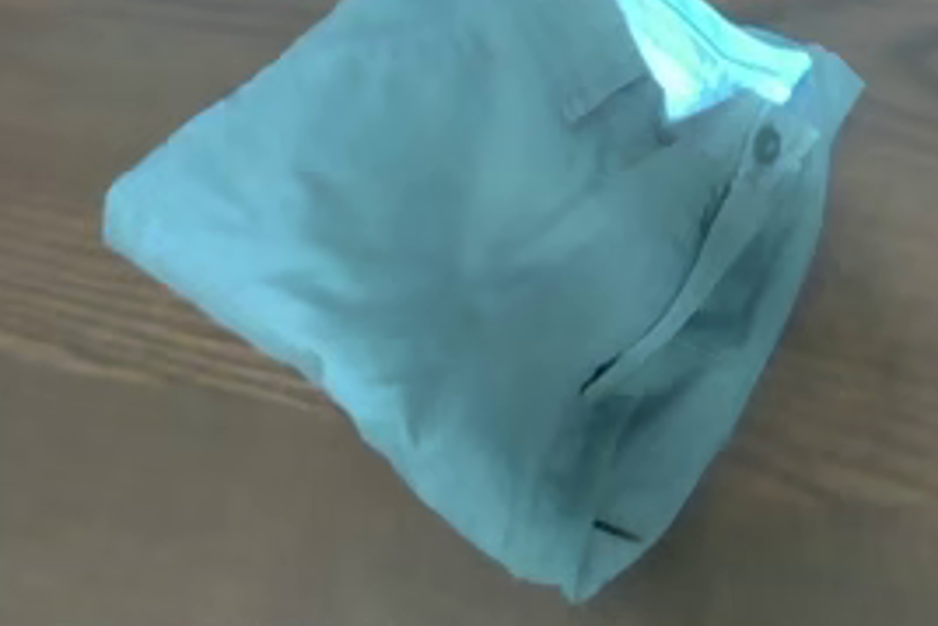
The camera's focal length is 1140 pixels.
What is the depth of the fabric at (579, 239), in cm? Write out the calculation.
Actual size ≈ 25.5 cm
Endpoints: (319, 25), (754, 383)
Size in pixels = √((754 - 319)² + (383 - 25)²) = 563 px
Depth = focal length · actual size / size in pixels = 1140 · 25.5 / 563 = 51.6 cm
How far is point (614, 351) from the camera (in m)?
0.46
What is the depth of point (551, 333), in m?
0.47
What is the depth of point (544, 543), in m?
0.45
